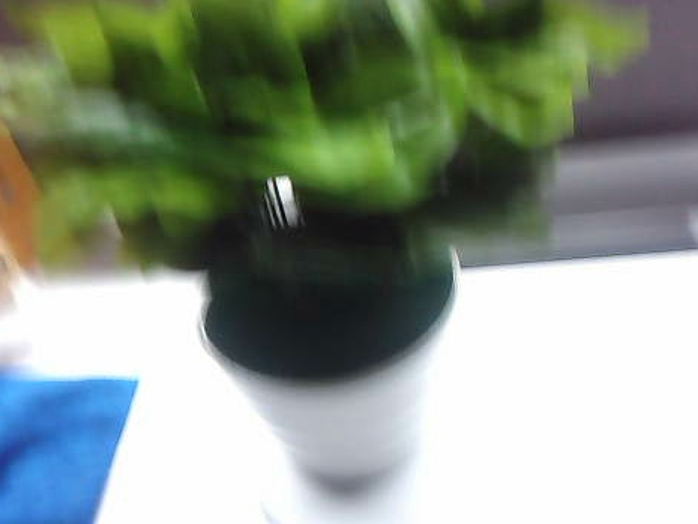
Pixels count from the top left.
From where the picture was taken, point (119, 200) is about 0.249 m away.
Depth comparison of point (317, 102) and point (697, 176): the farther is point (697, 176).
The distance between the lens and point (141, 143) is 0.261 m.
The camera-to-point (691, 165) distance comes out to 0.600 m.
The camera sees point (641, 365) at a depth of 0.481 m.
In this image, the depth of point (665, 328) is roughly 0.504 m.
